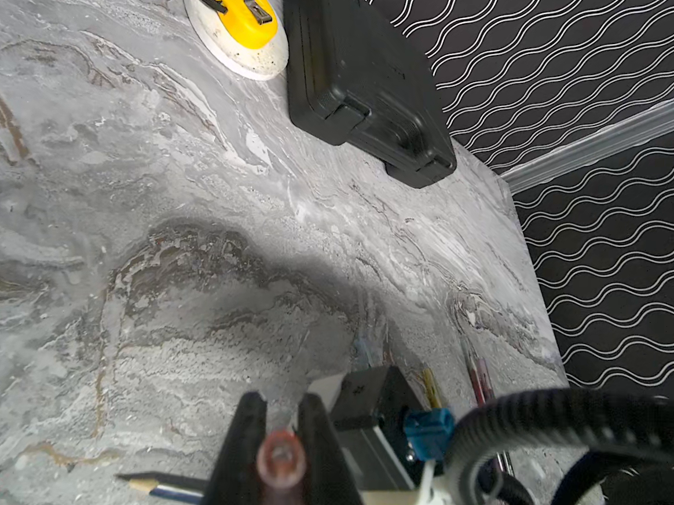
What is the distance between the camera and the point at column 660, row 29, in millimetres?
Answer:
About 595 mm
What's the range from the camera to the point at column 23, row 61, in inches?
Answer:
About 7.9 in
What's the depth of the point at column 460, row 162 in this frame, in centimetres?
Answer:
About 70.0 cm
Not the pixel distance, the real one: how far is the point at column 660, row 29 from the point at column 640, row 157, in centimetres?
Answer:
About 23.5 cm
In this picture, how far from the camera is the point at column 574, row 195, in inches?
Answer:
About 32.7 in
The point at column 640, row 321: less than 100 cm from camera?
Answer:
Yes
